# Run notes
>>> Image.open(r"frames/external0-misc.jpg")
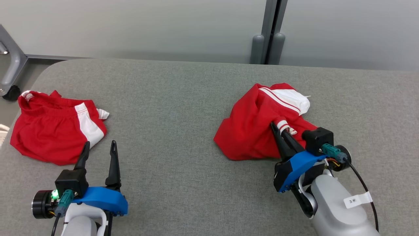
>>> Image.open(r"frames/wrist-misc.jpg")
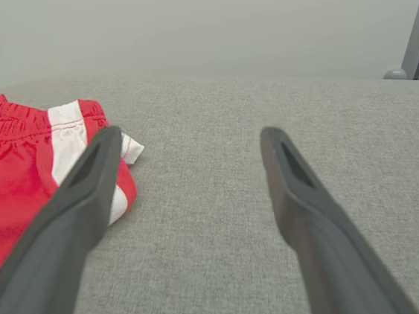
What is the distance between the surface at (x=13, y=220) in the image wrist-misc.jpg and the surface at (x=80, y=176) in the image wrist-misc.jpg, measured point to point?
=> Approximately 5.2 inches.
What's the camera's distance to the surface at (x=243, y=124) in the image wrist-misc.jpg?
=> Approximately 12.4 inches.
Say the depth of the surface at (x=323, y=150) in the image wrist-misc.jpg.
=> Approximately 11.2 inches.
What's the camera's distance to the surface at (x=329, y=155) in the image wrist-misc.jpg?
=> Approximately 10.9 inches.
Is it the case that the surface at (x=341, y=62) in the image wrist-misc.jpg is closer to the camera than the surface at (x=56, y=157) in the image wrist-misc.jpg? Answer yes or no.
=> No.
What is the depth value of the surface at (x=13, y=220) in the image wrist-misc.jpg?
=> Approximately 7.6 inches.
